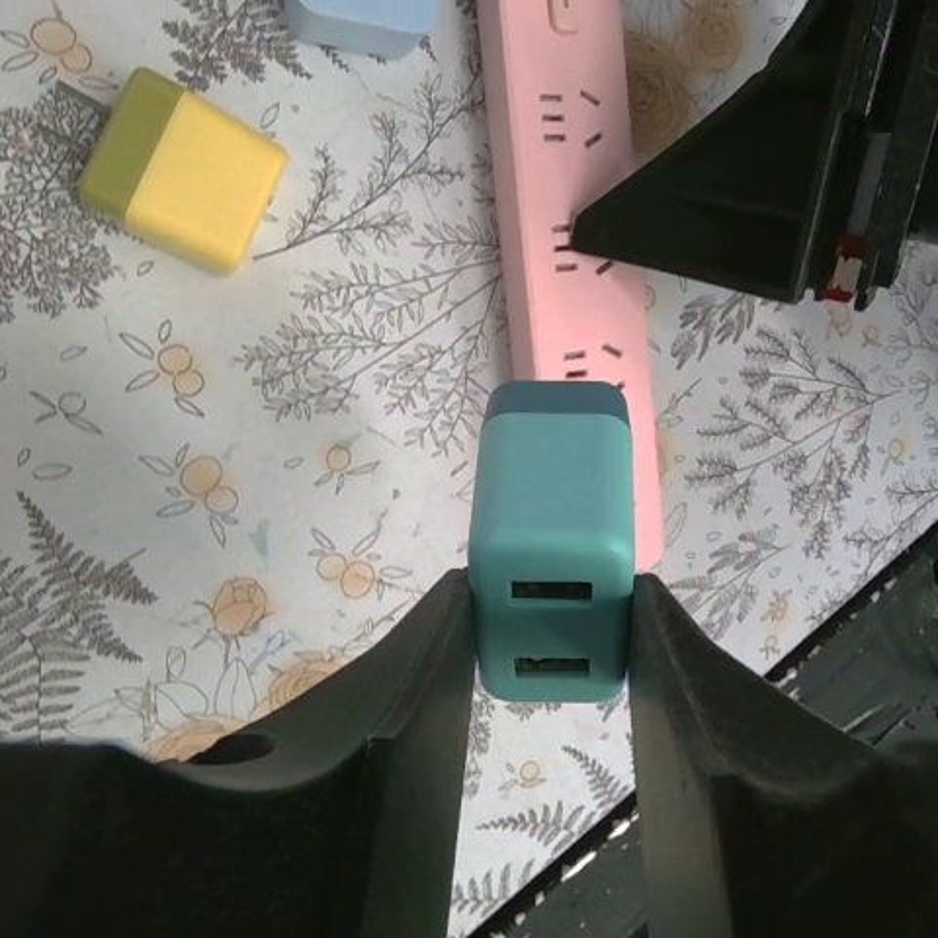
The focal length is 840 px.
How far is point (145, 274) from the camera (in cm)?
25.4
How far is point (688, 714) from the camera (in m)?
0.08
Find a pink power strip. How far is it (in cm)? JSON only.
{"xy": [565, 235], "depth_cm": 27.9}
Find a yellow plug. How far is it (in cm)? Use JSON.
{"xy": [184, 172], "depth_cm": 23.2}
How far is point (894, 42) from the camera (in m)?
0.22
